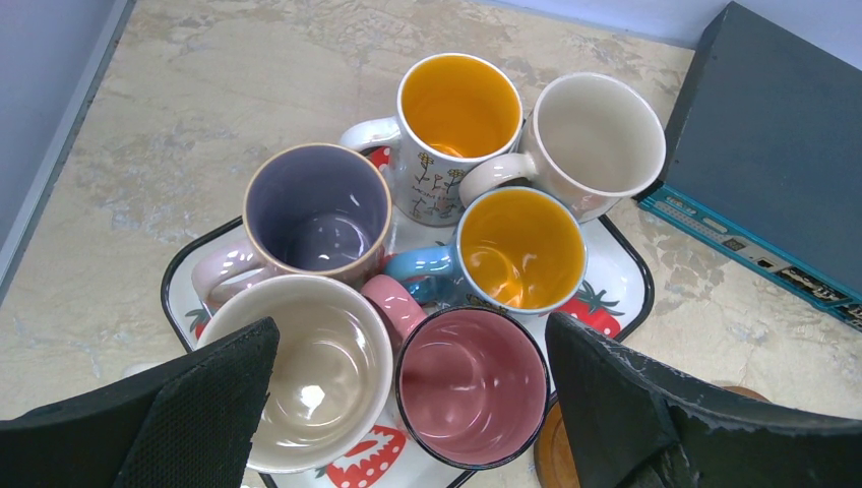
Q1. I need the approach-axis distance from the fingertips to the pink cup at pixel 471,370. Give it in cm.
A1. 7.4 cm

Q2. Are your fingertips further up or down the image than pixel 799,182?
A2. Down

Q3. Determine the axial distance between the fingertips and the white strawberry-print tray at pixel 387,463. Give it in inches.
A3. 0.7 in

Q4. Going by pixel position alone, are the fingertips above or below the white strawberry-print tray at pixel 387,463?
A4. Above

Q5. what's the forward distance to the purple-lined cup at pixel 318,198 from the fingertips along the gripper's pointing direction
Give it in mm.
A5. 166 mm

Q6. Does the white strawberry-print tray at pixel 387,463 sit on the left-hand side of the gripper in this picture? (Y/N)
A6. Y

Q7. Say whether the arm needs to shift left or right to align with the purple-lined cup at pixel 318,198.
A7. Left

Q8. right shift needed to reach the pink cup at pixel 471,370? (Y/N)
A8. Y

